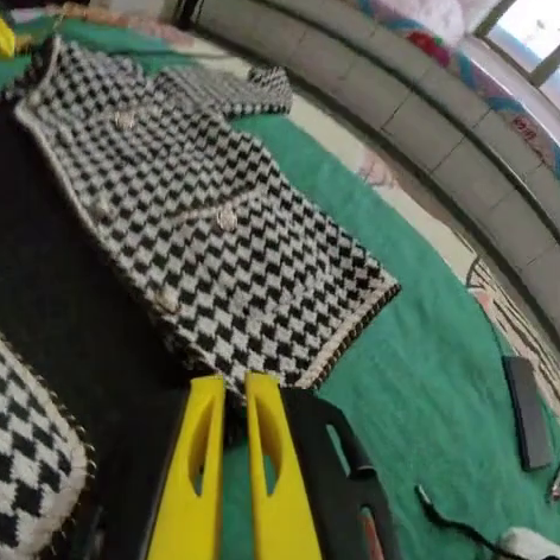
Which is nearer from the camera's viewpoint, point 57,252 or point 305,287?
point 57,252

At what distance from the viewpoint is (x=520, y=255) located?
1116 mm

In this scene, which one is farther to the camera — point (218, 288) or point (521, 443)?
point (521, 443)

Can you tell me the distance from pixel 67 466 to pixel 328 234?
39.0 centimetres

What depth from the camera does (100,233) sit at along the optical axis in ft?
0.958

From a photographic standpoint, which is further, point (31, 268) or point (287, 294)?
point (287, 294)

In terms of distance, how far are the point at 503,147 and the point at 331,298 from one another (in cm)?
109.2

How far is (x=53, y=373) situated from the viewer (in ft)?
0.696

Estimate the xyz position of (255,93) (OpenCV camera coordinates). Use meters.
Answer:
(-0.039, -0.379, 0.640)

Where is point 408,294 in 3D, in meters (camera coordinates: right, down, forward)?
(0.188, 0.014, 0.476)

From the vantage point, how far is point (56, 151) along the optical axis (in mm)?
349

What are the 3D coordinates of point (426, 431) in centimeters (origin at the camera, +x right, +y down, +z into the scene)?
(17.8, 16.5, 34.4)

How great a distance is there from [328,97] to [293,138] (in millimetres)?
889

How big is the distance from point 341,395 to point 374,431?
0.174ft

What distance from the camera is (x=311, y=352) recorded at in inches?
12.13

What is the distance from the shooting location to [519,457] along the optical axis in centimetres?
40.5

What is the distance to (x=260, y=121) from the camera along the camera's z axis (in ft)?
1.959

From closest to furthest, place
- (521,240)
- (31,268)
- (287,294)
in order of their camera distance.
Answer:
(31,268)
(287,294)
(521,240)

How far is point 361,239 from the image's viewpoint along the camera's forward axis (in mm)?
499

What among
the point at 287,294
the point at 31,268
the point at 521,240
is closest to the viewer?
the point at 31,268

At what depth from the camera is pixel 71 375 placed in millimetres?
218

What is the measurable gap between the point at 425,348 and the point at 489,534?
267mm

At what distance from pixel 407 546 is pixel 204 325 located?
11.66 inches
